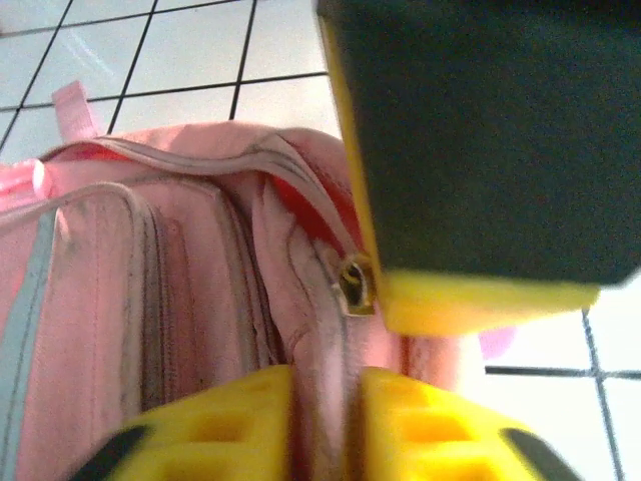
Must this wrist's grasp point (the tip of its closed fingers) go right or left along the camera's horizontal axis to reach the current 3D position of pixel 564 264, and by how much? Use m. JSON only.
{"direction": "right", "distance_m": 0.032}

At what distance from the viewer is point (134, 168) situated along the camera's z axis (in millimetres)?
170

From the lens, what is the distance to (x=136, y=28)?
1.152ft

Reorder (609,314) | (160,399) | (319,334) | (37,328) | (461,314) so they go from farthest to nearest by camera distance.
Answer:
(609,314)
(37,328)
(160,399)
(319,334)
(461,314)

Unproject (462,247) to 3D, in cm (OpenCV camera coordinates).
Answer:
(1.9, 0.1, 5.2)

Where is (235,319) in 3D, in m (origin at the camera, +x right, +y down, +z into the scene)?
(-0.026, 0.024, 0.126)

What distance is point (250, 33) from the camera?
1.041 ft

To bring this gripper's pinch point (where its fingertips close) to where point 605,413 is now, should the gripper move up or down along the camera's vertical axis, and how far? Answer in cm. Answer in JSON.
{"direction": "down", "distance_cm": 3.9}

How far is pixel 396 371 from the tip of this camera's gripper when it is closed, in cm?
1.8

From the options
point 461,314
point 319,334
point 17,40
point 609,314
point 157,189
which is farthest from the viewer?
point 17,40

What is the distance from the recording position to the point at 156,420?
6.6 centimetres

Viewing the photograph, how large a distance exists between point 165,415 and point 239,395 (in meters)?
0.014

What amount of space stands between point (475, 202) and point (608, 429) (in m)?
0.176

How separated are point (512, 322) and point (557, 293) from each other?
0.048 feet

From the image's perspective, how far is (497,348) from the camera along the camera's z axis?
0.611ft

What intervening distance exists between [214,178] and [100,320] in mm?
63

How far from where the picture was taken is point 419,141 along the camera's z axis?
1.72 inches

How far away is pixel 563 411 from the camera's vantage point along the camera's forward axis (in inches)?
6.71

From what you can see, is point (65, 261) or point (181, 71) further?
point (181, 71)

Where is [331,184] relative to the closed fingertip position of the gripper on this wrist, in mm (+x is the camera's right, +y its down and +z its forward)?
(2, -51, 20)

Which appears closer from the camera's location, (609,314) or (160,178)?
(160,178)

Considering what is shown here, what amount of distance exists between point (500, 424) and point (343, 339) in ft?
0.116

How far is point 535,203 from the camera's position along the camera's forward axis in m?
0.048

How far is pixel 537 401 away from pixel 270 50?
0.942 ft

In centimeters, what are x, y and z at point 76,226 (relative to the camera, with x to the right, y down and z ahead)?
(-9.3, -0.6, 15.1)

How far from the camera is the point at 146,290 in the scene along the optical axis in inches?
5.11

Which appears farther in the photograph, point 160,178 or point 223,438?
point 160,178
